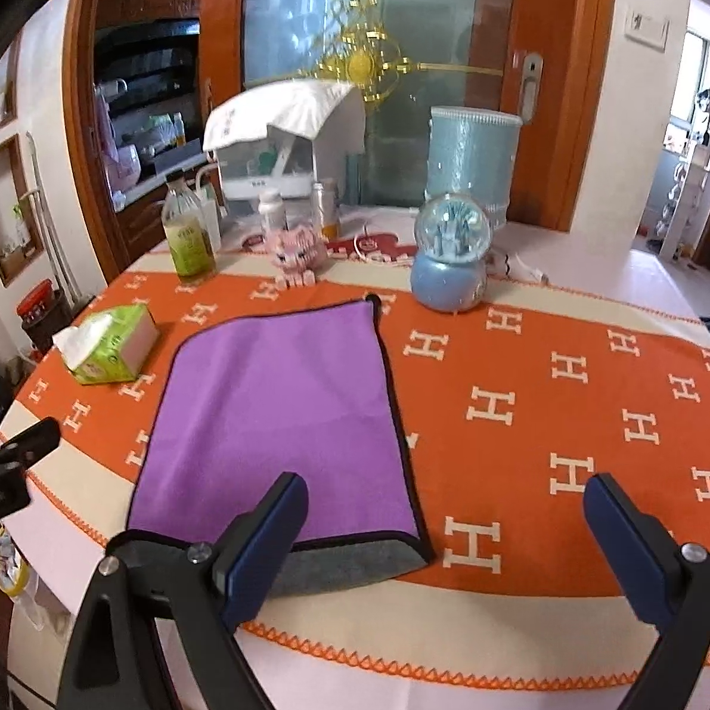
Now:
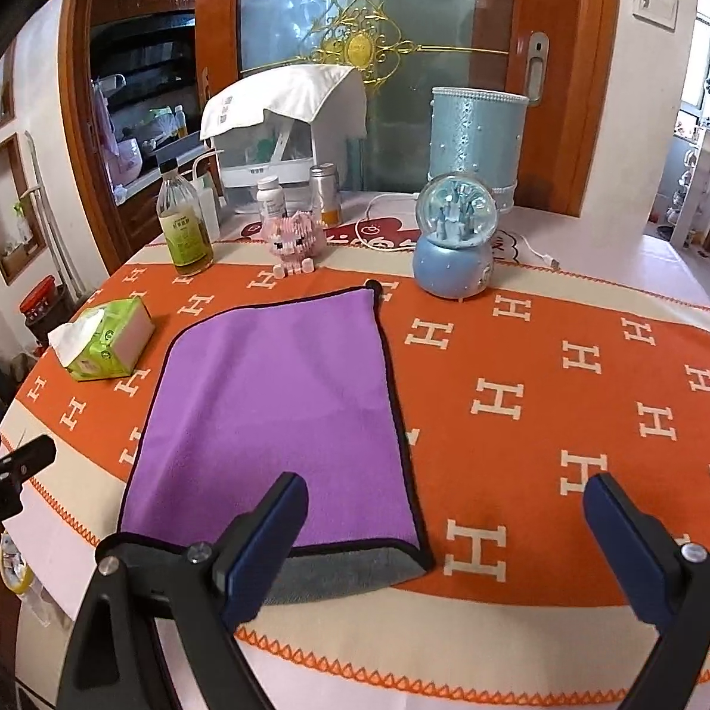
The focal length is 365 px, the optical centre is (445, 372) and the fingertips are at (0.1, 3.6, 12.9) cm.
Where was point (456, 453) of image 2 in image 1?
[453, 455]
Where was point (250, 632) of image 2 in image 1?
[258, 624]
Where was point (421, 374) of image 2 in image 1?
[419, 383]
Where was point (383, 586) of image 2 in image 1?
[385, 578]
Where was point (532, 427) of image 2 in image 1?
[523, 431]
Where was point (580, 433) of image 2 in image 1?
[568, 438]
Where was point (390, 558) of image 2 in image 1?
[393, 550]
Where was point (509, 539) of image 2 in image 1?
[504, 534]
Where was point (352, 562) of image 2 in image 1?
[356, 554]
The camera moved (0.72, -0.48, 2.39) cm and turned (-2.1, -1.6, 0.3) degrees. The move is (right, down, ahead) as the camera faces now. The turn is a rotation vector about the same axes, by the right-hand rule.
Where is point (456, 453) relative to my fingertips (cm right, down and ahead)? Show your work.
Match in image 1: (453, 455)
Lens distortion: too large to triangulate
Estimated depth ≈ 30.8 cm
Right of the camera = (x - centre x) * depth / focal length = (456 - 445) * 30.8 / 365 = 0.9 cm
Down from the camera = (y - centre y) * depth / focal length = (453 - 372) * 30.8 / 365 = 6.8 cm
From the fingertips = (right, down, depth) - fingertips = (0.9, 6.8, 30.8) - (0.1, 3.6, 12.9) = (0.8, 3.2, 17.9) cm
Would the fingertips close on that exact spot? no
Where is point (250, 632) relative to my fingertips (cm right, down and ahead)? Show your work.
Match in image 1: (258, 624)
Lens distortion: too large to triangulate
Estimated depth ≈ 18.8 cm
Right of the camera ≈ -14.3 cm
Down from the camera ≈ 19.0 cm
From the fingertips = (right, down, depth) - fingertips = (-14.3, 19.0, 18.8) - (0.1, 3.6, 12.9) = (-14.4, 15.4, 5.9) cm
Would the fingertips close on that exact spot? no
